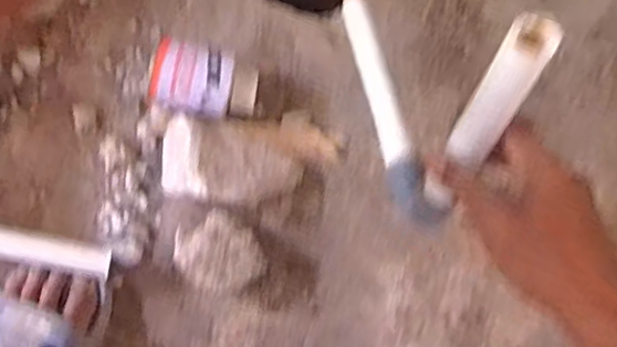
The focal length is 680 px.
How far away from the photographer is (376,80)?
62.0 cm

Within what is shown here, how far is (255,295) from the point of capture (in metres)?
0.677

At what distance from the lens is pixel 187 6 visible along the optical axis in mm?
719

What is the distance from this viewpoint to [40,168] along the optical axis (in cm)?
67.8

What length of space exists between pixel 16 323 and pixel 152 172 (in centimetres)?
19.8

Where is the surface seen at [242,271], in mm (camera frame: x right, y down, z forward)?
(-63, 92, 639)

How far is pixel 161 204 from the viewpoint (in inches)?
26.72

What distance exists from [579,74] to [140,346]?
529 mm

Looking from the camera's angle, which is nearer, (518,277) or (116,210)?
(518,277)

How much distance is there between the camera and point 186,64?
0.639 metres

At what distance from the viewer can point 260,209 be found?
2.309 feet

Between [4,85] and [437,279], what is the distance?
486 millimetres

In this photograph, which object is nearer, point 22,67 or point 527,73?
point 527,73

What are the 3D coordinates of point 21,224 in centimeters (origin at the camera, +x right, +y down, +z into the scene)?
(-29.3, 5.3, 66.5)

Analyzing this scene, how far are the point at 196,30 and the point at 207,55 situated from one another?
87 mm

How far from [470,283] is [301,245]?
0.561ft

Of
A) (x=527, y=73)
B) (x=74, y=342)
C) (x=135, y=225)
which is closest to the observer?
(x=527, y=73)

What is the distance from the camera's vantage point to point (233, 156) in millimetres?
657

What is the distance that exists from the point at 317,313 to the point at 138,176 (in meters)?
0.227

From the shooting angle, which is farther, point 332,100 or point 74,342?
point 332,100

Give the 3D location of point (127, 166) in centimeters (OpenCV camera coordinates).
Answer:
(-18.6, -0.7, 67.9)

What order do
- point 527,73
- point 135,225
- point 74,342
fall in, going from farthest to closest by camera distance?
point 135,225 > point 74,342 > point 527,73

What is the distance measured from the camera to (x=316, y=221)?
2.306ft
